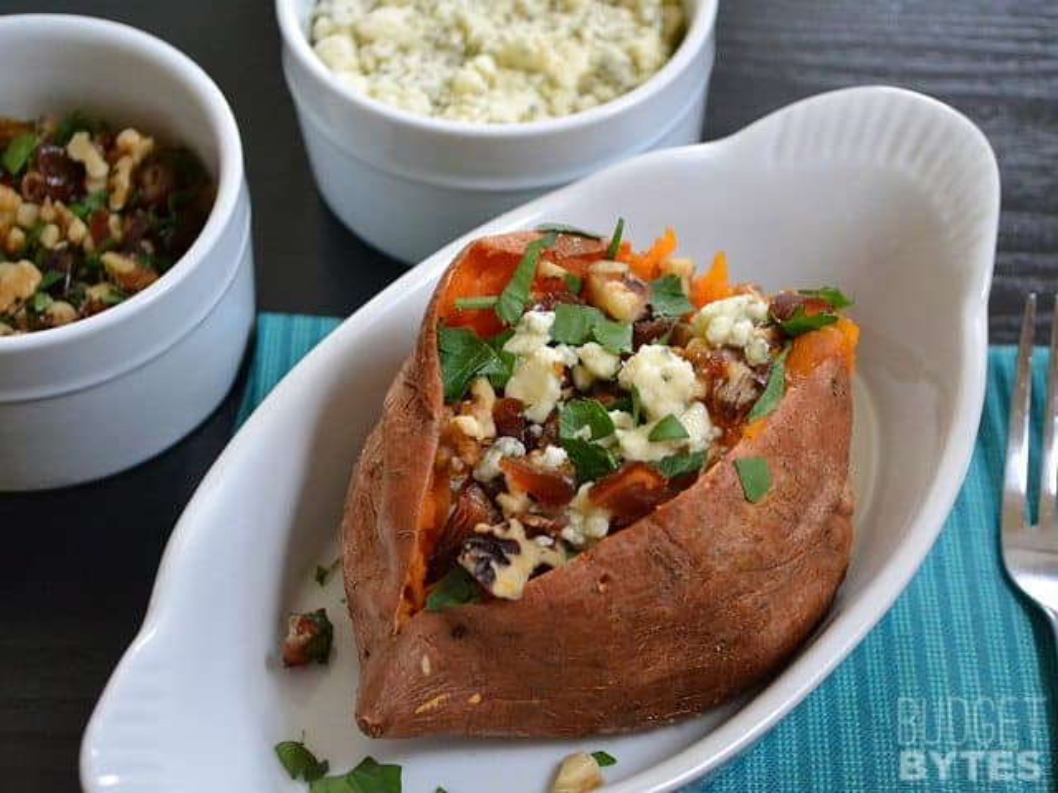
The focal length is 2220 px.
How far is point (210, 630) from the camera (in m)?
0.388
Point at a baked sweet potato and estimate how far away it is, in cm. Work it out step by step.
Pixel: (668, 514)
Edge pixels: (356, 707), (847, 321)
Size in the image = sqrt((847 - 356)^2 + (707 - 321)^2) = 625 px
True size ≈ 10.5 cm
Depth = focal length * true size / size in the image = 2220 * 10.5 / 625 = 37.3 cm
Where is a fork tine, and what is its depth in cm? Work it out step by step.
Pixel: (1019, 427)
Edge pixels: (1010, 531), (1032, 293)
Size in the image = sqrt((1032 - 1010)^2 + (531 - 293)^2) = 239 px
True size ≈ 4.7 cm
Depth = focal length * true size / size in the image = 2220 * 4.7 / 239 = 43.7 cm
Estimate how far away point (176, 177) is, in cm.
44.9
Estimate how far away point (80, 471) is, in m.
0.429
